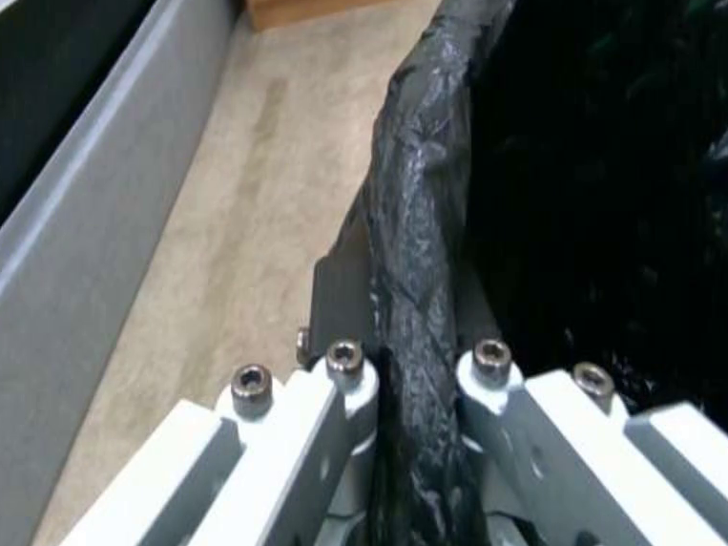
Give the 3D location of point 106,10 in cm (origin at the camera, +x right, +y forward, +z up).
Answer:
(-40.5, 70.0, 30.9)

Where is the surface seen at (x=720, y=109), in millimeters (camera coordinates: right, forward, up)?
(134, 179, 46)

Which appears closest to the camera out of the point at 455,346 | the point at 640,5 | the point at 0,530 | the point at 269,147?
the point at 455,346

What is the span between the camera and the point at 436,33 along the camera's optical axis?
0.12 metres

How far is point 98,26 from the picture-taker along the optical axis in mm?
684

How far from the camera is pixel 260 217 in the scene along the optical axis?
0.72 meters

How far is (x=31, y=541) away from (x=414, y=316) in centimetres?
57.4

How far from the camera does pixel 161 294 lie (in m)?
0.67

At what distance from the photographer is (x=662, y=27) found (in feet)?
0.54

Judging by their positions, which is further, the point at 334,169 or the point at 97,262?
the point at 334,169

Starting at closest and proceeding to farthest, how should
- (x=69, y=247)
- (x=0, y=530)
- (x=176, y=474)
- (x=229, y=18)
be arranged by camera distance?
(x=176, y=474)
(x=0, y=530)
(x=69, y=247)
(x=229, y=18)

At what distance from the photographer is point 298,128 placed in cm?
84.3

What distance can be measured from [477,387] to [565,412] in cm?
1.7

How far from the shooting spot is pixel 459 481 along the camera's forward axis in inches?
3.39

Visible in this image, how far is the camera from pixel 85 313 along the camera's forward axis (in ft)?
1.87

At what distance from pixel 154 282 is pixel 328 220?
0.27m

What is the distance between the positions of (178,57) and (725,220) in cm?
84.1

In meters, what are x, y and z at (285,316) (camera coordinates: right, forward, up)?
(-0.102, 0.604, -0.042)

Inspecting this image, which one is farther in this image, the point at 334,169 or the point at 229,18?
the point at 229,18

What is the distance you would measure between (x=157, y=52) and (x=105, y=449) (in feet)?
1.58

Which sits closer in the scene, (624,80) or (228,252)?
(624,80)

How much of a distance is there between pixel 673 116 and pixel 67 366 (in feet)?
1.99

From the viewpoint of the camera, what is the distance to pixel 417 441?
0.09m
